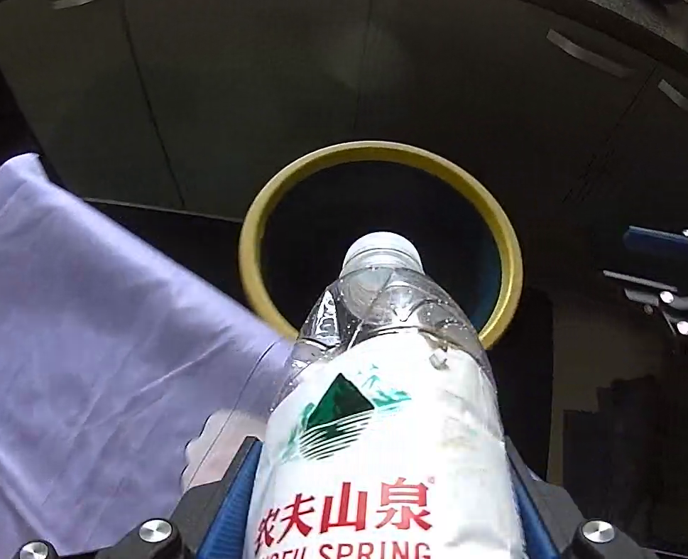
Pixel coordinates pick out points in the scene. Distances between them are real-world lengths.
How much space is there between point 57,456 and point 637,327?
1334 millimetres

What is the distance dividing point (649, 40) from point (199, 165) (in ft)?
2.826

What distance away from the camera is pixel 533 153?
0.671 metres

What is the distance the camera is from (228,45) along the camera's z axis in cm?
61.4

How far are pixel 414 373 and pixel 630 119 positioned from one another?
2.210 ft

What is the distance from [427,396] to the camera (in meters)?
0.088

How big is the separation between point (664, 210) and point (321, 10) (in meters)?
0.695

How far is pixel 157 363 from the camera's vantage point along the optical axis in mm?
244

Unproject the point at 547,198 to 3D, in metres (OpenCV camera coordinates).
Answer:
(0.379, -0.163, 0.757)

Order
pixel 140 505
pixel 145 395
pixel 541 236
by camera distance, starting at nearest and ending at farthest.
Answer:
pixel 140 505 < pixel 145 395 < pixel 541 236

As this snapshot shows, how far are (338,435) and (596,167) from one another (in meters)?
0.749

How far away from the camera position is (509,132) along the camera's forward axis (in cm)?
65.1

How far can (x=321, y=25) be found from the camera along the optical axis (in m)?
0.560

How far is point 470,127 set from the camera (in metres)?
0.667

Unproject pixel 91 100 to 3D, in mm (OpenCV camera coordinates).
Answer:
(-525, -389, 749)

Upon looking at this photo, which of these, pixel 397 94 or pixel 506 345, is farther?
pixel 506 345

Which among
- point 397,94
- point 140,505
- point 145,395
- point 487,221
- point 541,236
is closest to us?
point 140,505

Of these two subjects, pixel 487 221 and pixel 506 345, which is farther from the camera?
pixel 506 345

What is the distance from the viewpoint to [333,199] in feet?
1.385

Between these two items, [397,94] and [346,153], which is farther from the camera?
[397,94]

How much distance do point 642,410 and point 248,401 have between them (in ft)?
3.744

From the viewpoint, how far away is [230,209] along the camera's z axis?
3.390ft

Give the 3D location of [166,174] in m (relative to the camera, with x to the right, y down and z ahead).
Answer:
(-0.415, -0.254, 0.948)
